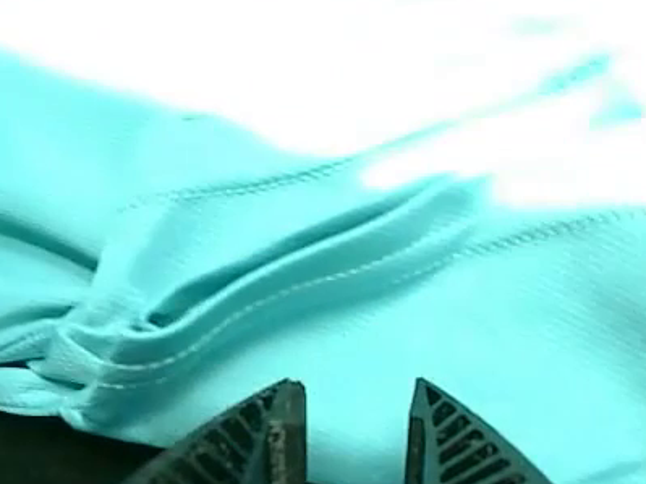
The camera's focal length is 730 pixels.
Prompt: Range to pixel [345, 20]? No need to be exact.
Response: 16 centimeters

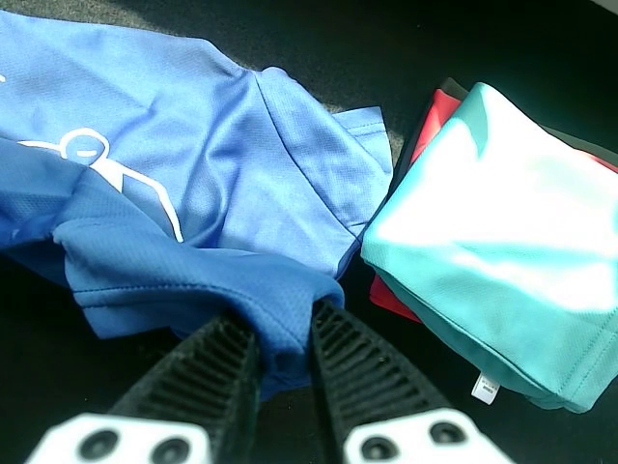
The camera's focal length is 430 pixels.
Prompt: Range to pixel [182, 217]? No need to be exact.
Response: 27 centimeters

